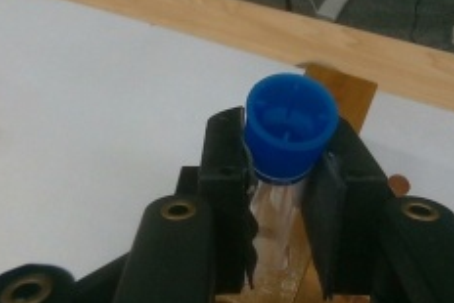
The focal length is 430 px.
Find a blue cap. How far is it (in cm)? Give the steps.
Location: (292, 122)
Edges: (291, 75), (291, 182)
Size in the image = 182 - 75 = 107 px
Actual size ~ 2.4 cm
Depth = focal length * actual size / size in the image = 430 * 2.4 / 107 = 9.6 cm
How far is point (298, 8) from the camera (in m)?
1.505
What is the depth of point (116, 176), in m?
0.274
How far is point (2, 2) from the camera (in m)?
0.411
